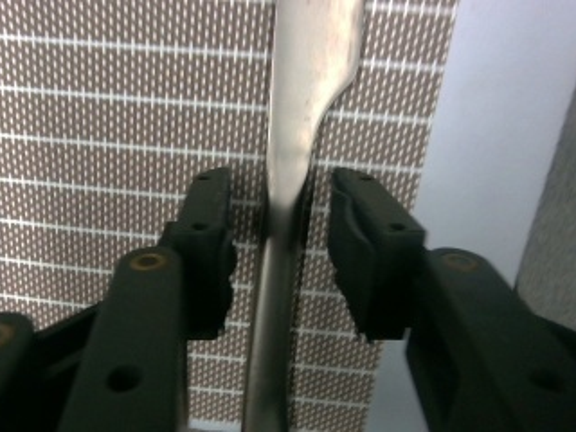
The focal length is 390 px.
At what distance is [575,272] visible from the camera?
26.36 inches

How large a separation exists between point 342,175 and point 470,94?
0.044 metres

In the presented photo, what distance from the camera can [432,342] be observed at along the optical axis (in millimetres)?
70

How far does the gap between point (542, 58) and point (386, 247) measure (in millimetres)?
74

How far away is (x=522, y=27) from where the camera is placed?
10.4cm

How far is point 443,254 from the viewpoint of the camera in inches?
3.03

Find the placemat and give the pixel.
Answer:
[35, 134]

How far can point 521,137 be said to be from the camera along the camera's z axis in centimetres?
11.2

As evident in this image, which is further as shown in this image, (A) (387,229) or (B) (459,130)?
(B) (459,130)

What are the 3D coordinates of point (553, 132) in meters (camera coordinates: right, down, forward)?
(0.072, -0.023, 0.112)

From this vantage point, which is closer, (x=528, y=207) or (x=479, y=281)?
(x=479, y=281)

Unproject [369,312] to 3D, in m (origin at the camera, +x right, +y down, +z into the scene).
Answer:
(0.016, 0.019, 0.078)

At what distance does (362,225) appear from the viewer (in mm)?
82

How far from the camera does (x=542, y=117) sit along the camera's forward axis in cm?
11.1

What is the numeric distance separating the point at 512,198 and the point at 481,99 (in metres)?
0.030

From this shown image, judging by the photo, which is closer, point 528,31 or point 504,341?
point 504,341

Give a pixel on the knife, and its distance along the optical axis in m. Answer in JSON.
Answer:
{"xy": [294, 180], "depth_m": 0.101}

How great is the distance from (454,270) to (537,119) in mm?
65

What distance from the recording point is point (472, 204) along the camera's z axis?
0.118m
